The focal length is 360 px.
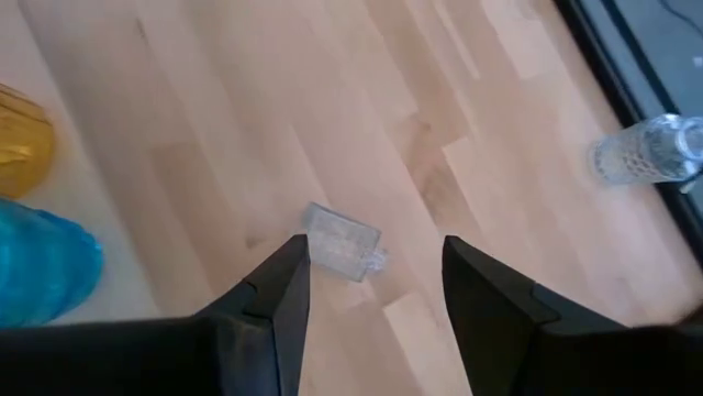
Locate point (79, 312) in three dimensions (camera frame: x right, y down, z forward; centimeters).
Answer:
(-15.1, 6.5, 19.8)

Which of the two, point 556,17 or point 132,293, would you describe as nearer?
point 132,293

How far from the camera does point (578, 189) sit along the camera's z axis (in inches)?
16.95

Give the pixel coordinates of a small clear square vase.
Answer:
(342,242)

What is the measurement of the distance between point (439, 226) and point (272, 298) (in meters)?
0.347

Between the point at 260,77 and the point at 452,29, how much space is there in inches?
9.33

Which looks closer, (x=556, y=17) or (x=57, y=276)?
(x=57, y=276)

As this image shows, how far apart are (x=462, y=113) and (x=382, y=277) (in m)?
0.211

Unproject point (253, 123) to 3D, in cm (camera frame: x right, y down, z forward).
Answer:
(-10.2, -7.6, 37.8)

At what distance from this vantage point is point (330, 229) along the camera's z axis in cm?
33.1

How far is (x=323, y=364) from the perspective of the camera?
1.170ft

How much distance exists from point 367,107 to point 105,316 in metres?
0.305

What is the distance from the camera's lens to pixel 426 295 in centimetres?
38.3

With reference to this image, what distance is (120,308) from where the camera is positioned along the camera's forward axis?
0.666 feet

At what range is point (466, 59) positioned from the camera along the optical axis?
43.0 cm

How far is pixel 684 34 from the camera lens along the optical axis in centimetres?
48.3

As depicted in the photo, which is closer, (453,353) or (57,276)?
(57,276)

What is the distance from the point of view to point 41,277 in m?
0.151
